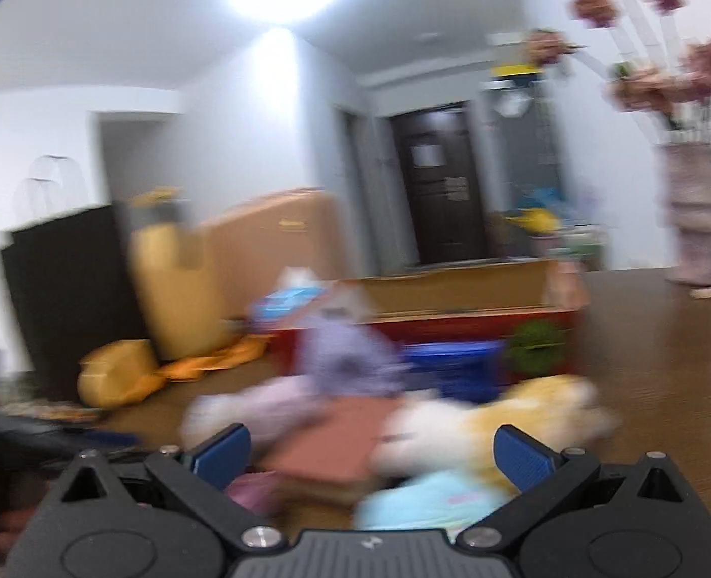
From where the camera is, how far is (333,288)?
0.556 metres

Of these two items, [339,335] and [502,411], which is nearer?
[502,411]

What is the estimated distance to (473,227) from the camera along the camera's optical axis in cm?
460.7

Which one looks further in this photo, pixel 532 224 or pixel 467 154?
pixel 467 154

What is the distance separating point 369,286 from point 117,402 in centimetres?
43.4

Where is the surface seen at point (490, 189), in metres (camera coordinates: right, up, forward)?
(1.671, 1.290, 4.404)

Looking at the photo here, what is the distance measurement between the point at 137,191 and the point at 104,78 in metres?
1.521

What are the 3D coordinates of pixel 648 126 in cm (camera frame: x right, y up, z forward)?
(95.2, 59.0, 87.7)

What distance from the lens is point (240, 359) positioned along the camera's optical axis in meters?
0.540

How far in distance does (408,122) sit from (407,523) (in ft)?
16.488

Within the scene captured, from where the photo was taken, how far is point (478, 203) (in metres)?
4.516

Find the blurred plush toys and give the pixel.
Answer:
(494, 429)

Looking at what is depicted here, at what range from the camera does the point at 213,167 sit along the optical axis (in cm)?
317.3

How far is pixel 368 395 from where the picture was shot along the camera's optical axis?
0.286m

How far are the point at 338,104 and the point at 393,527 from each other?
3.989 meters

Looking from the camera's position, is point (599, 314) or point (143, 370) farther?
point (143, 370)

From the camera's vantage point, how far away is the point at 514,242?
116.33 inches

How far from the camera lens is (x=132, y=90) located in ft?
8.832
